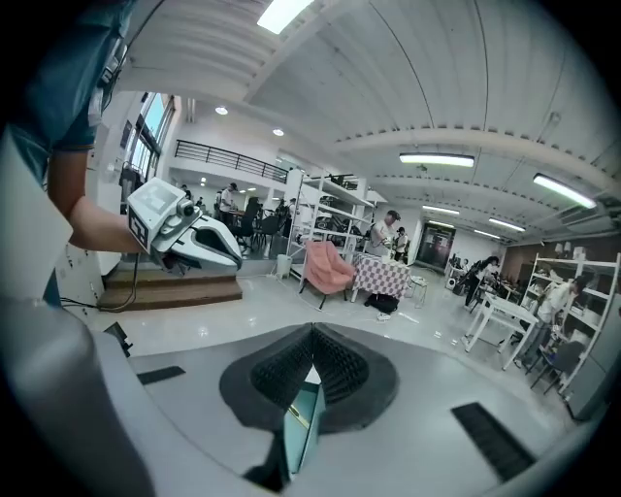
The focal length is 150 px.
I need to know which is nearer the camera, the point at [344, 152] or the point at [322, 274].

The point at [322, 274].

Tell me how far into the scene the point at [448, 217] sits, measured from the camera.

Roughly 6.32 meters.

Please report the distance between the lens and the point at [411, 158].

Roughly 2.77 meters.

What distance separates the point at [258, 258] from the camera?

Roughly 3.79 meters.

